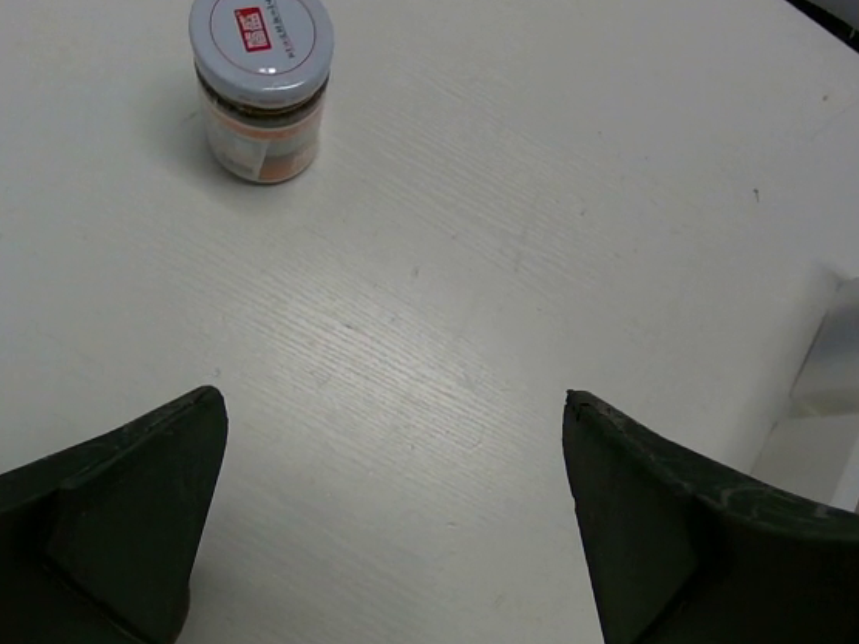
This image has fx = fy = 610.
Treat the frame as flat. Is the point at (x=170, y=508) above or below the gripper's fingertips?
In the frame, the point at (x=170, y=508) is below the gripper's fingertips.

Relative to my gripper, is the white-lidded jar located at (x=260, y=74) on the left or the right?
My answer: left.

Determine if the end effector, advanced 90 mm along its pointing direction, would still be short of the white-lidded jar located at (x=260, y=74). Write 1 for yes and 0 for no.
1

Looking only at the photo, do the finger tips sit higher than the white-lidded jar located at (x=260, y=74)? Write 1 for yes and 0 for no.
0.

